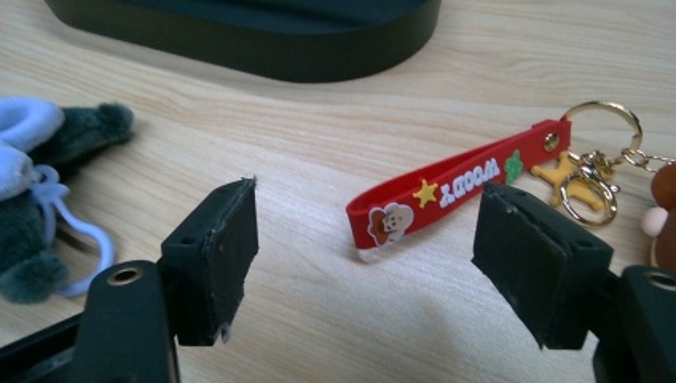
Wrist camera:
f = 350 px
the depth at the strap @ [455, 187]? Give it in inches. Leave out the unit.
5.1
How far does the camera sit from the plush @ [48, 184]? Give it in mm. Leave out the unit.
132
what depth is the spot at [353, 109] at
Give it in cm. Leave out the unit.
17.8
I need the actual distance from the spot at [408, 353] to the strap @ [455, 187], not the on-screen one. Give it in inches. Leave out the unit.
2.4
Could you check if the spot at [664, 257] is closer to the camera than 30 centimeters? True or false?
true
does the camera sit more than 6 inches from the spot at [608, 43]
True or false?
true
